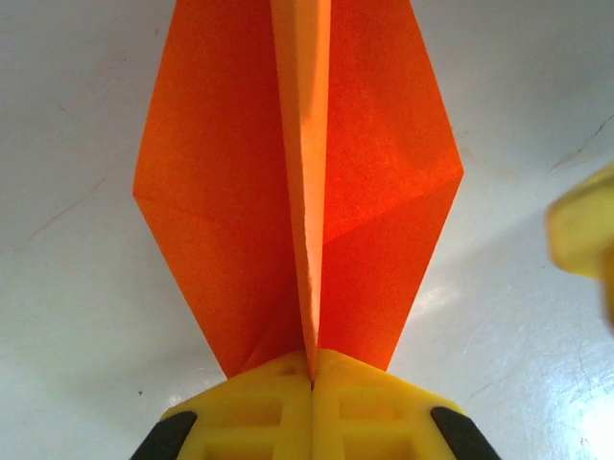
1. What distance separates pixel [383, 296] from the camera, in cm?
8.6
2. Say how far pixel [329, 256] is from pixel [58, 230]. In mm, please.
76
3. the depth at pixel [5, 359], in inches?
4.1
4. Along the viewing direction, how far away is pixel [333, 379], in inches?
2.9
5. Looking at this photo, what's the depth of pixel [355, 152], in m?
0.078
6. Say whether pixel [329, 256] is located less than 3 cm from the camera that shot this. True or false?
false
